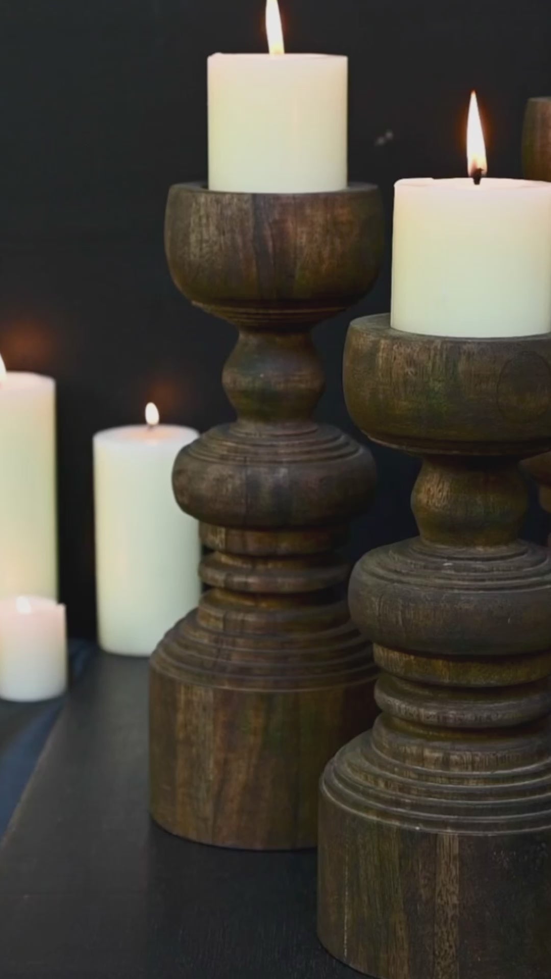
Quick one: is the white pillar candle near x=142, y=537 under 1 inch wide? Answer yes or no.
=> No.
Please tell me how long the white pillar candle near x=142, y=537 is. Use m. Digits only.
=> 0.165
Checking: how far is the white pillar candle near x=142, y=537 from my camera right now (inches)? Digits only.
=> 72.5
